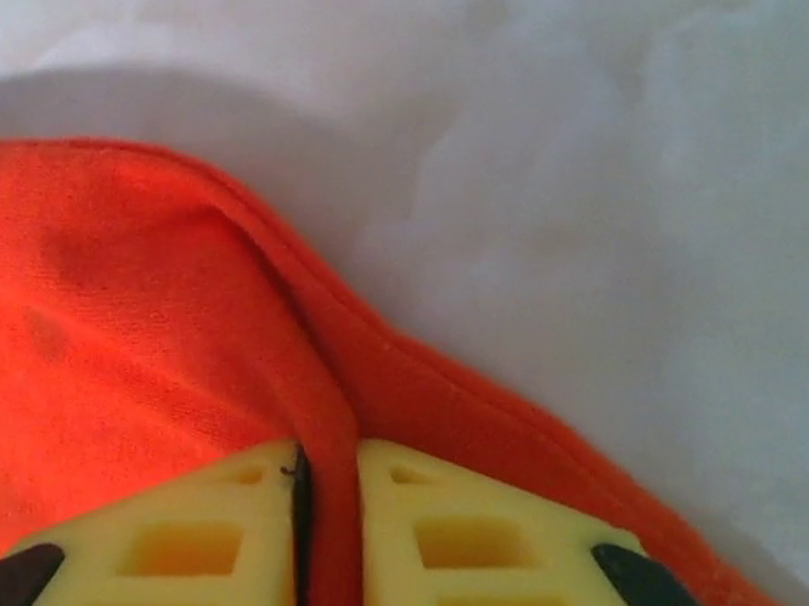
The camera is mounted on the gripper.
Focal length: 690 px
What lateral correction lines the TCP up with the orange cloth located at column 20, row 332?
Left by 51 mm.
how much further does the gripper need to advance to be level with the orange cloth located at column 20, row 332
25 mm.
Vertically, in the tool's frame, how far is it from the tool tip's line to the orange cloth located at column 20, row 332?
Up by 5 mm.
